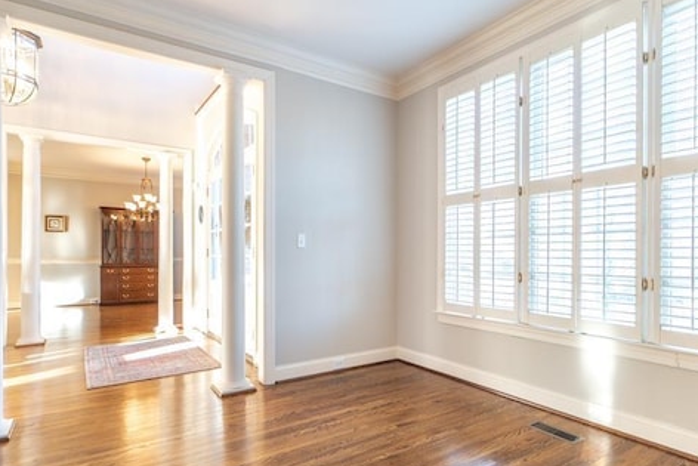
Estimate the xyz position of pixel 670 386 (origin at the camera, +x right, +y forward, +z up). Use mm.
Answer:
(1786, 2137, -856)

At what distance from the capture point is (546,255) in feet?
9.09

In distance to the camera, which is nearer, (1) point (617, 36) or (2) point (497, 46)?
(1) point (617, 36)

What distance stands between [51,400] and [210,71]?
2.75m

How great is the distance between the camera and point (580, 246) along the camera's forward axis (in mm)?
2575

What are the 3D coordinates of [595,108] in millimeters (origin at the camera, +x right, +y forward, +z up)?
(1554, 2549, 776)

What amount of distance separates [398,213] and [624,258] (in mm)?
2163

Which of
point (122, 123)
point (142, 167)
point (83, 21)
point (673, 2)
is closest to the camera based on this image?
point (673, 2)

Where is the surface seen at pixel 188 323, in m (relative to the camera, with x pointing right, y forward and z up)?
(-2.25, 5.75, -1.29)

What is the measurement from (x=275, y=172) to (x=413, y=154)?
138cm

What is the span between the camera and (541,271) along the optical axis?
2794 mm

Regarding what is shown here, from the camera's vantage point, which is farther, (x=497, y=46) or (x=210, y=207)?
(x=210, y=207)

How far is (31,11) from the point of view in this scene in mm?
2609

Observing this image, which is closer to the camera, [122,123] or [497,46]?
[497,46]

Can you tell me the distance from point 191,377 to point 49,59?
313 cm

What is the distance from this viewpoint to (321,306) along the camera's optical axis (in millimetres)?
3676

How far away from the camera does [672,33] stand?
2.24 meters

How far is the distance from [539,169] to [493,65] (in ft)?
3.12

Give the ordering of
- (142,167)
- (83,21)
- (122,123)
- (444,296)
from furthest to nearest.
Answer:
(142,167), (122,123), (444,296), (83,21)

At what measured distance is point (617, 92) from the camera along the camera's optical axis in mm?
2435

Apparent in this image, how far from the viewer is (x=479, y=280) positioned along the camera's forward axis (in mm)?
3250

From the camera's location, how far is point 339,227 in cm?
381

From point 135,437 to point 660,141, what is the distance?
348 centimetres
